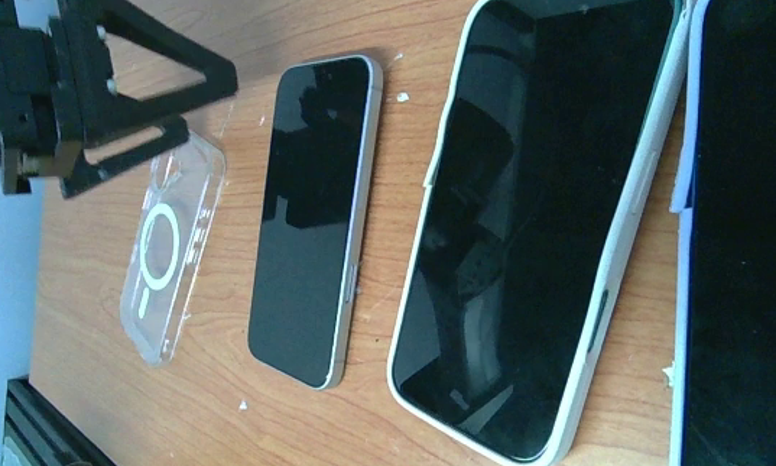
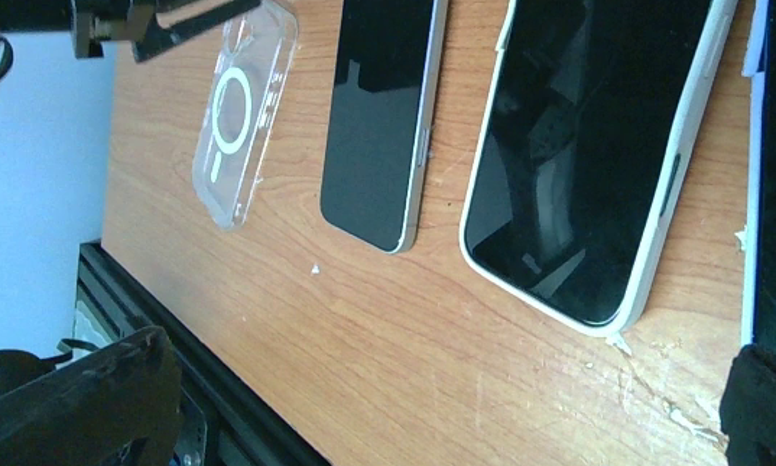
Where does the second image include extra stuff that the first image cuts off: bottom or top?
bottom
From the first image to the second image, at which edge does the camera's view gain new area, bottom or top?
bottom
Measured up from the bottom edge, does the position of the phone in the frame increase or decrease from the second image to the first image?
decrease
